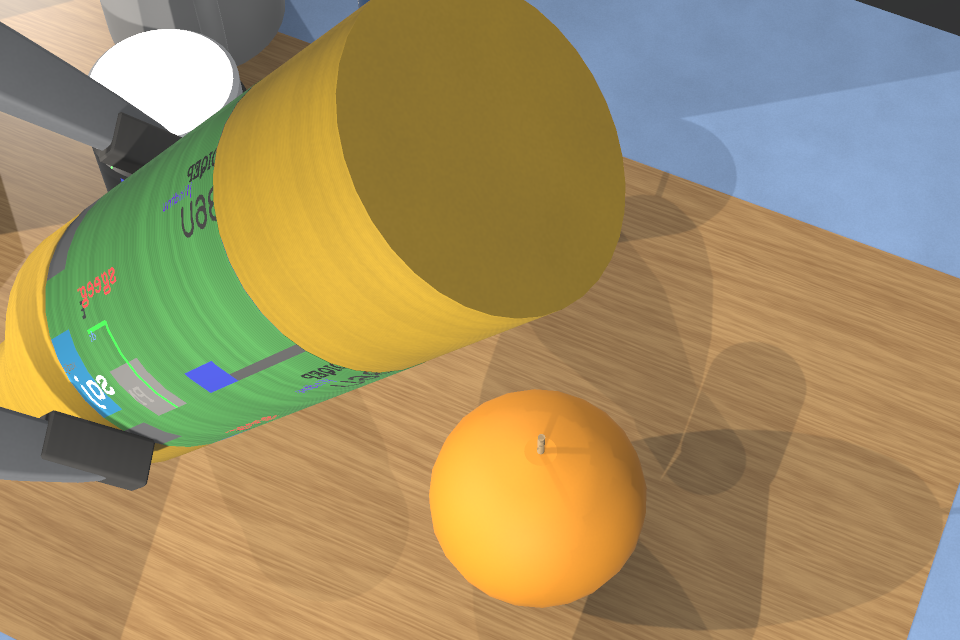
The direct distance between the bottle at (328,229) and the spot at (454,325) works out to 0.026 meters.
From the viewpoint of this photo, the bottle at (328,229) is 0.237 meters away.
The depth of the spot at (136,49) is 0.571 meters.
From the lens, the spot at (482,393) is about 0.614 meters away.
In camera coordinates, the spot at (186,177) has a depth of 0.271 meters.
A string stretched from the spot at (379,477) to the spot at (186,177) would measure 0.335 meters.
